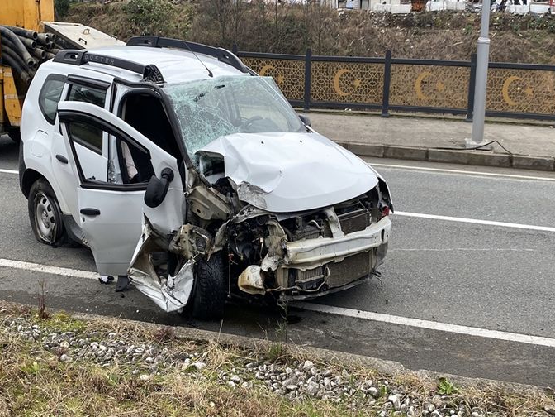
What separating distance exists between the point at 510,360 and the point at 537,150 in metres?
8.49

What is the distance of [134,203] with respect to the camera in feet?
16.8

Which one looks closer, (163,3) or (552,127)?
(552,127)

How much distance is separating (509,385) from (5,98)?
9.17m

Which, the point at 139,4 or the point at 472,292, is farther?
the point at 139,4

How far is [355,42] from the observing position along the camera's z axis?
28.5 metres

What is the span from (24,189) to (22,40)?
181 inches

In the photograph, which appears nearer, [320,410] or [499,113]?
[320,410]

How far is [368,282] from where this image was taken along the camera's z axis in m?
6.04

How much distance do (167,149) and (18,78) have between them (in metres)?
6.24

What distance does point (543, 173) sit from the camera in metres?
11.4

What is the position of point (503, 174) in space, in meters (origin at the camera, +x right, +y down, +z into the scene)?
(3.78, -0.57, 11.13)

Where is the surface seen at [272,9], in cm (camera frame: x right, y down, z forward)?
(-18, -766, 2533)

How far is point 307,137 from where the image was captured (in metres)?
5.85

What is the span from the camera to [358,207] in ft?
17.4

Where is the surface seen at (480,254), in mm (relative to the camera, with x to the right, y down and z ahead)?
(2091, 473, 6844)

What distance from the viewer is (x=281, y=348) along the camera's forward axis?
4221 millimetres

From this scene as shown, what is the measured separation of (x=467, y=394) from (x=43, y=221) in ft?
15.7

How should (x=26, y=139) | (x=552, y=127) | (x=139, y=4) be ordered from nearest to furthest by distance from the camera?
(x=26, y=139) → (x=552, y=127) → (x=139, y=4)

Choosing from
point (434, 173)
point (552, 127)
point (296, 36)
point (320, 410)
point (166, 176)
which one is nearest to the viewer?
point (320, 410)

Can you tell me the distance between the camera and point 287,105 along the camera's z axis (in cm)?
659

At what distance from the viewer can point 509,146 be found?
12.6 meters

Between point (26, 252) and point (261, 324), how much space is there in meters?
2.95
